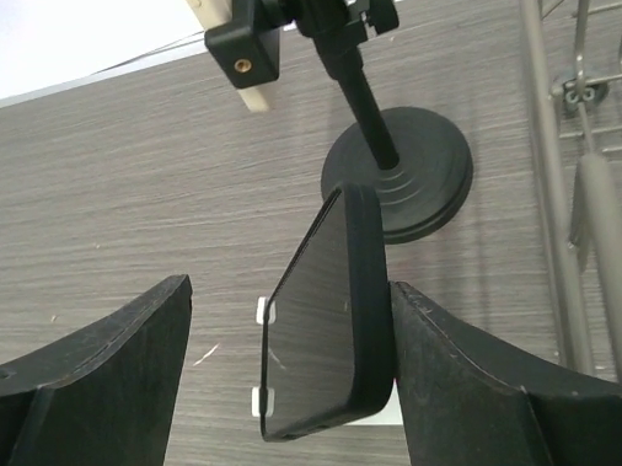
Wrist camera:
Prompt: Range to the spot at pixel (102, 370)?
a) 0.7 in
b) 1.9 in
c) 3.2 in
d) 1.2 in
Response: c

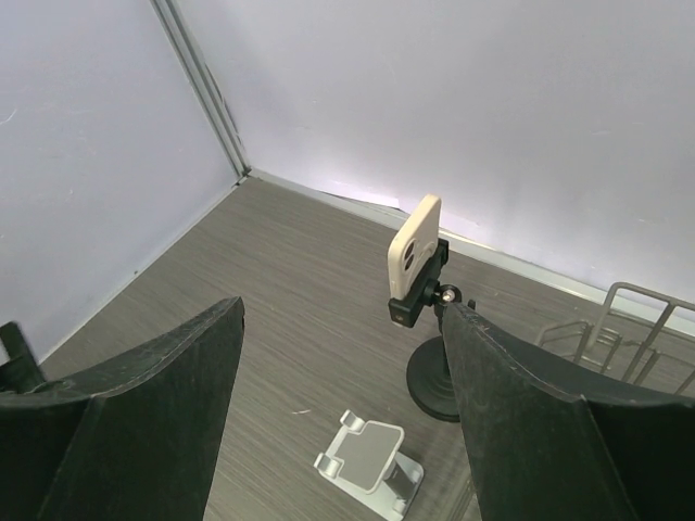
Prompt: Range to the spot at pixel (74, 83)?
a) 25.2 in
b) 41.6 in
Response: a

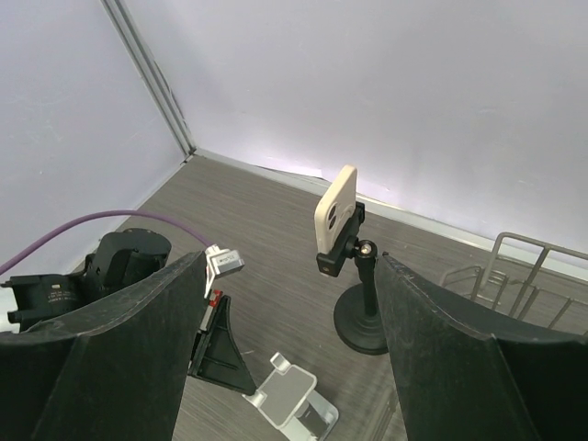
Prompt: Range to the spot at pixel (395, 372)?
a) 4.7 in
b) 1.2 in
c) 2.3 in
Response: a

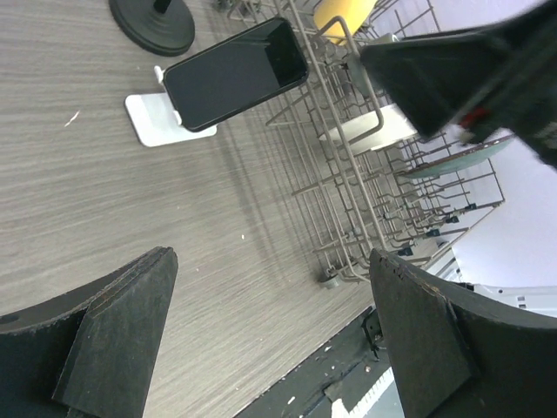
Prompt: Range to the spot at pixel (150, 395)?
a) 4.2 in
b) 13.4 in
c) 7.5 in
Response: b

